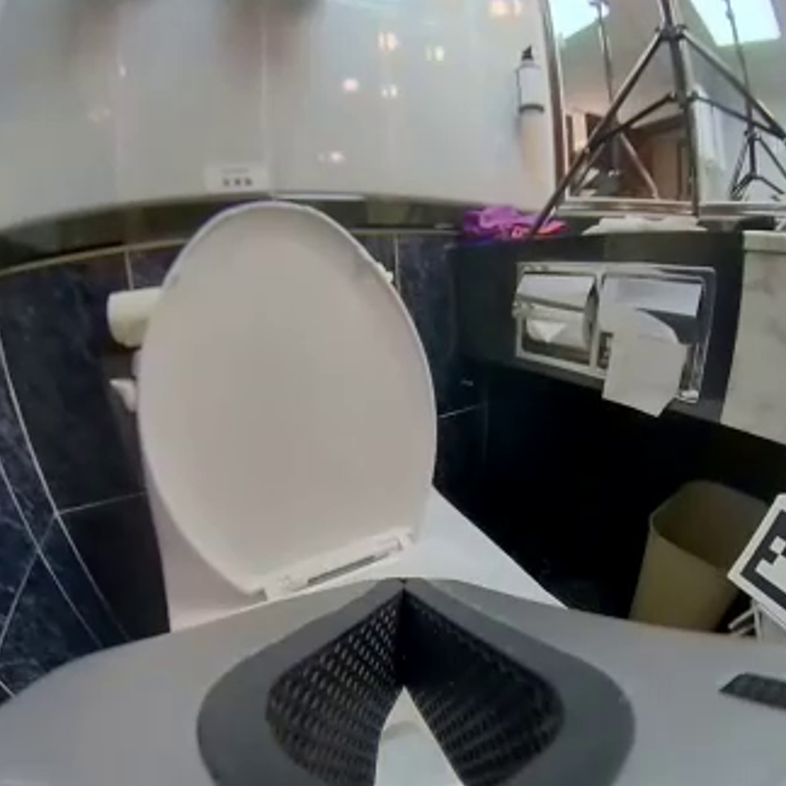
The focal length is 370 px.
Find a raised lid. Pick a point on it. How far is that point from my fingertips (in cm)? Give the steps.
Where the fingertips would meet: at (422, 563), depth: about 11.0 cm
Raised lid: at (285, 384), depth: about 41.7 cm
Forward = object depth - fingertip depth = 41.7 - 11.0 = 30.7 cm
Right of the fingertips: about -13.9 cm
Down from the fingertips: about -6.6 cm
Total distance = sqrt(forward^2 + right^2 + down^2) = sqrt(30.7^2 + (-13.9)^2 + (-6.6)^2) = 34.3 cm
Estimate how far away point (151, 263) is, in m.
0.486
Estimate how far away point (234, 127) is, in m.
0.482
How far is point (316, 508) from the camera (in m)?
0.434
